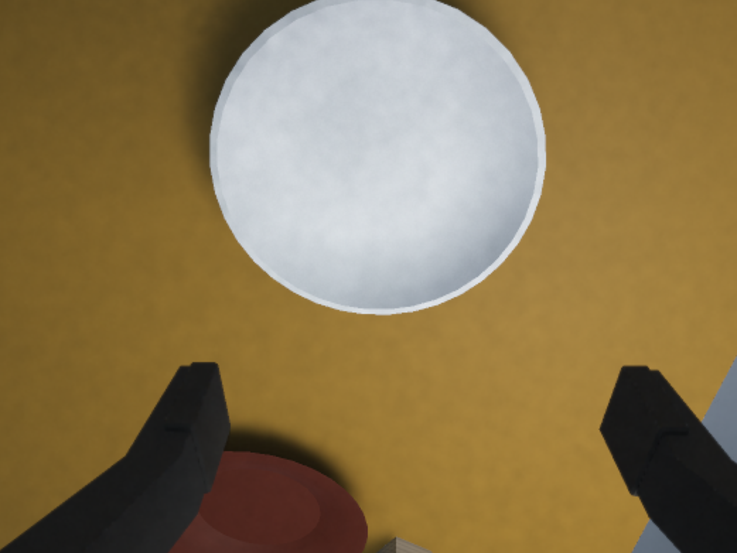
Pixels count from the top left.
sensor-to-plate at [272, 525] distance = 36.8 centimetres
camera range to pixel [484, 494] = 34.6 centimetres
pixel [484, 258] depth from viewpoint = 22.5 centimetres
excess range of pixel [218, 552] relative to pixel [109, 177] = 14.3 centimetres
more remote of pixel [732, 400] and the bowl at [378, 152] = pixel [732, 400]
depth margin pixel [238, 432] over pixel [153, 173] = 9.0 centimetres
